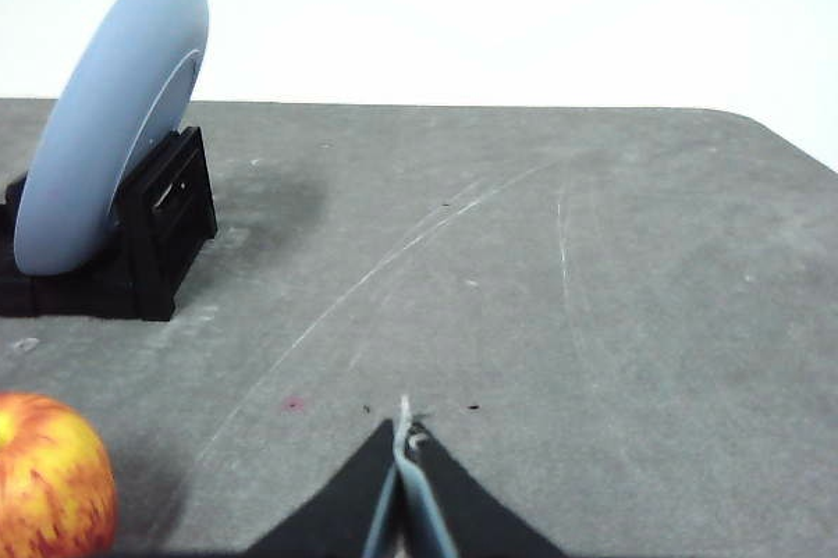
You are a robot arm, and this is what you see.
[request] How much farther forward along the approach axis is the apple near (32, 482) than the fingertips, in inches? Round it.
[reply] About 2 in.
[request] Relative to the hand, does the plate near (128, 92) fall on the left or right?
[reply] My answer: left.
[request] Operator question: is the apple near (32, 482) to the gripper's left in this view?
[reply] Yes.
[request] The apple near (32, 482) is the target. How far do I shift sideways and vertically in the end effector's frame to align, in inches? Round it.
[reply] Go 5 in left and 2 in down.
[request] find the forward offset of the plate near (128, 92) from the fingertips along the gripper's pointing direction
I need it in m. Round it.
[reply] Around 0.19 m to go.
